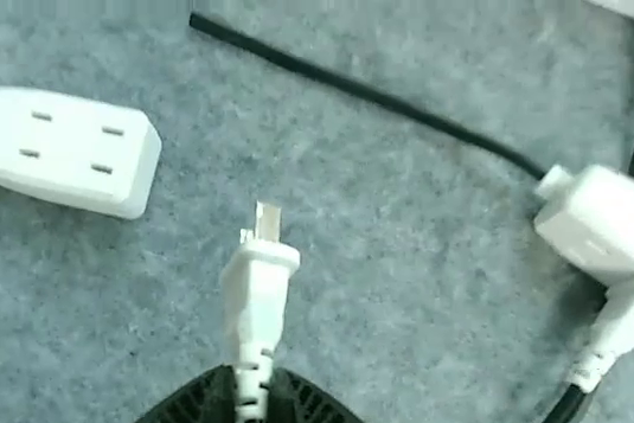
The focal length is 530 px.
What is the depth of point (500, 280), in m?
0.18
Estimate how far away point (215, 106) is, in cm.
18.0
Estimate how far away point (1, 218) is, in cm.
16.8
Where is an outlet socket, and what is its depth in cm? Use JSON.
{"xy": [63, 147], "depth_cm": 15.3}
